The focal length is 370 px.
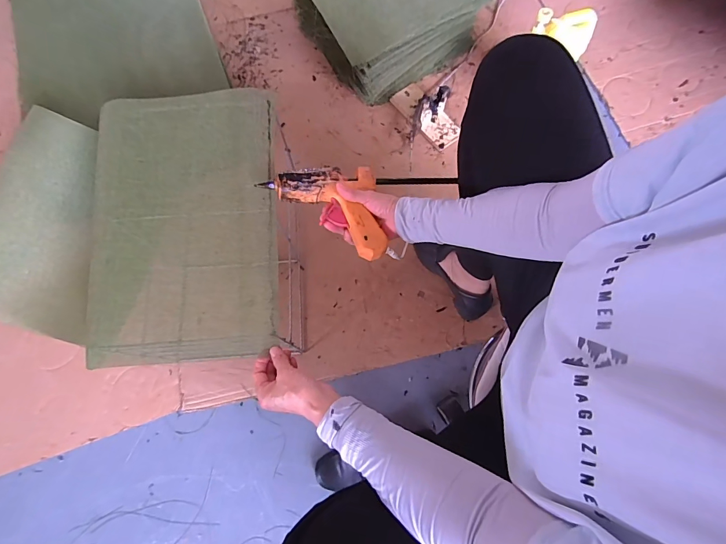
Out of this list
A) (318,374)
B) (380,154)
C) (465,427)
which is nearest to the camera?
(465,427)

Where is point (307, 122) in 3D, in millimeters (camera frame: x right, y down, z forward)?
(-142, -380, 943)

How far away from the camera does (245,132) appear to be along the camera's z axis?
2.034 ft

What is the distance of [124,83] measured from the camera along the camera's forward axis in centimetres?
96.2

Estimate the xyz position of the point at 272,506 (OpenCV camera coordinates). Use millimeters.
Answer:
(-174, 451, 711)

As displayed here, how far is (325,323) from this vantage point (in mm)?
802

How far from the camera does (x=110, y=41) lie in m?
0.97

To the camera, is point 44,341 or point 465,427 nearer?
point 465,427

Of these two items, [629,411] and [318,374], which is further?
[318,374]

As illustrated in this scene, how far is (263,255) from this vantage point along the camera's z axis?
564 millimetres

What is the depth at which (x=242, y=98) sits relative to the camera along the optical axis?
63.8 centimetres

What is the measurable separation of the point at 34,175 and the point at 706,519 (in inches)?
42.65

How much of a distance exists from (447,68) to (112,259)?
0.91 meters

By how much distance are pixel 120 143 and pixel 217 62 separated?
0.52 meters

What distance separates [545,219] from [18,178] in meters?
0.99

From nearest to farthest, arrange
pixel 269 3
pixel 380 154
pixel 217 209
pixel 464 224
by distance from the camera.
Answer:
pixel 464 224, pixel 217 209, pixel 380 154, pixel 269 3

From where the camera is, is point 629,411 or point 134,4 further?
point 134,4

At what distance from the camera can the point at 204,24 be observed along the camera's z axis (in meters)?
1.04

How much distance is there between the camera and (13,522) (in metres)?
0.71

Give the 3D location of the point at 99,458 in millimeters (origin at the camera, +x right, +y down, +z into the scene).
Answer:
(-528, 373, 740)

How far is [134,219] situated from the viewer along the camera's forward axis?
588 mm

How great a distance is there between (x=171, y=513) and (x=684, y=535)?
2.703ft

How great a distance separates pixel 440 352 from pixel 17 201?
0.94 m
